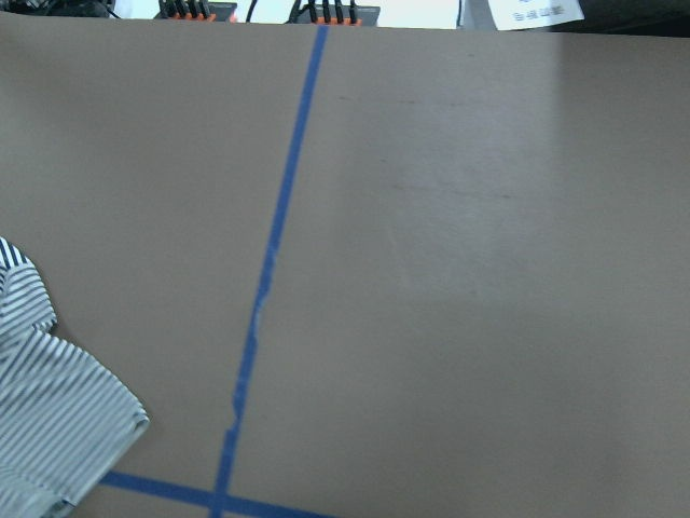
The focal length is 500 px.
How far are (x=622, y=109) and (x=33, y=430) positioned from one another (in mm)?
515

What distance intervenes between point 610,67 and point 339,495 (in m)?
0.39

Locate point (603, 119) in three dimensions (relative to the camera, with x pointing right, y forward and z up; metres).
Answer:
(0.204, 0.395, 0.110)

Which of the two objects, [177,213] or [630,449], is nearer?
[630,449]

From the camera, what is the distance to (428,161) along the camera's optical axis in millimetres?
402

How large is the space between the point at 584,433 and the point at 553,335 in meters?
0.07

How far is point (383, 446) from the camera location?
13.17 inches

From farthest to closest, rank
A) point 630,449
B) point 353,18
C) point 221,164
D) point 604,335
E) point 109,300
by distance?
point 353,18
point 221,164
point 109,300
point 604,335
point 630,449

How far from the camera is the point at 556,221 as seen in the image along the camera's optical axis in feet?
1.22

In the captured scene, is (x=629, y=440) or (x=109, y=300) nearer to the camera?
(x=629, y=440)

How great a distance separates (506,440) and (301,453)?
137 mm

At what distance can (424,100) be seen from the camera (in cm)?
42.2

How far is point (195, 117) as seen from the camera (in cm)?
44.7

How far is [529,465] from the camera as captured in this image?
0.32 m

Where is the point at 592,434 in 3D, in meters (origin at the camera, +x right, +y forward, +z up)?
(0.159, 0.321, -0.114)

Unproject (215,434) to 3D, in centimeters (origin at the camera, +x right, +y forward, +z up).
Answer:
(-9.2, 35.1, -12.4)

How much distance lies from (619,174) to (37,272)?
1.546ft

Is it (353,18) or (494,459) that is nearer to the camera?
(494,459)

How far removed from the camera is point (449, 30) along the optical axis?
44.2 centimetres

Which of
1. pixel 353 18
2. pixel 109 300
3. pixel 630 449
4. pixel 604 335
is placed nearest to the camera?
pixel 630 449

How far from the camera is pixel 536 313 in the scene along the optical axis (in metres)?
0.35

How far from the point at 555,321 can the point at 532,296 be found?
2.3 centimetres

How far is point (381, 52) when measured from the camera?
17.51 inches
